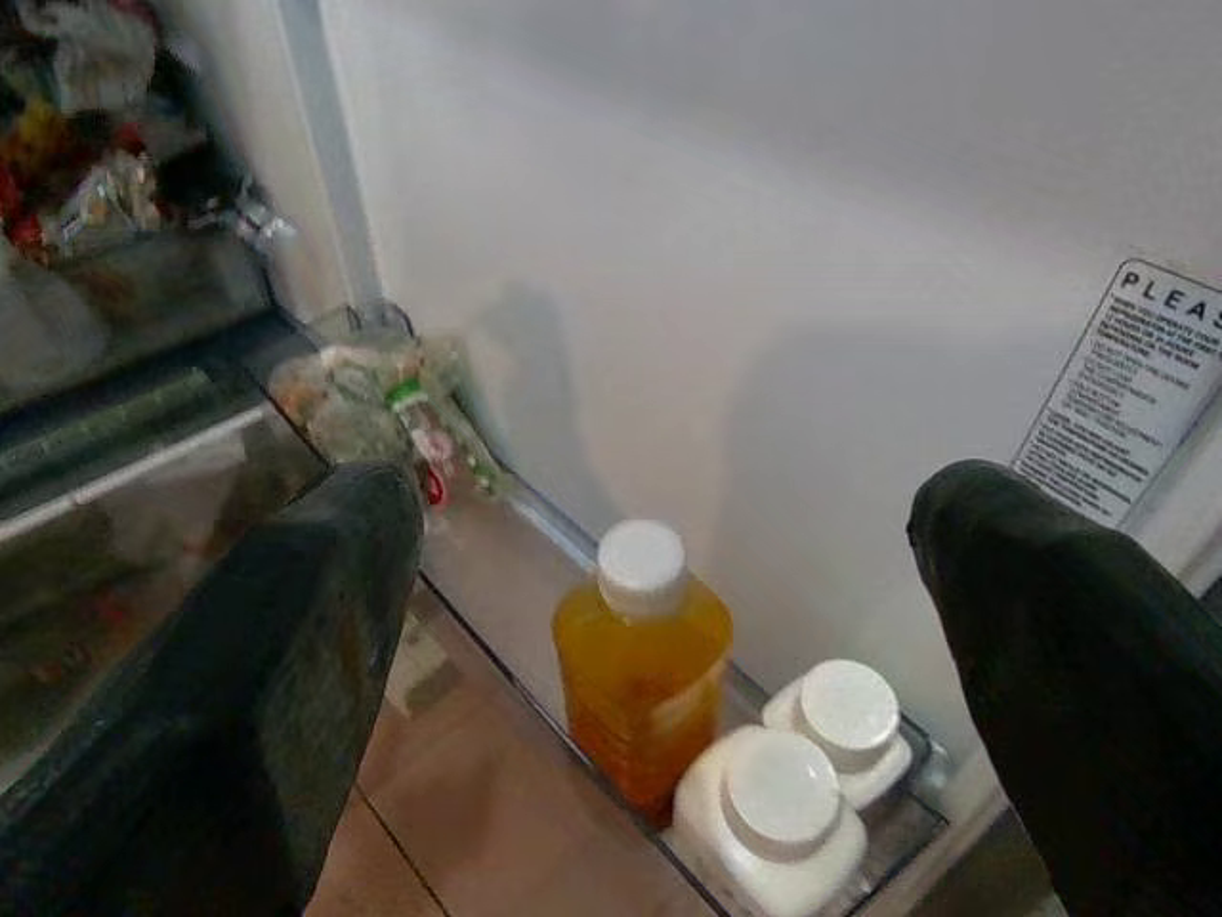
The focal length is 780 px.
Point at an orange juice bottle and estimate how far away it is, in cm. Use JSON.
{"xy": [642, 658], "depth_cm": 27.8}
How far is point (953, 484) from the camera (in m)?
0.095
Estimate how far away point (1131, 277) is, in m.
0.186
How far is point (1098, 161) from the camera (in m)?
0.181
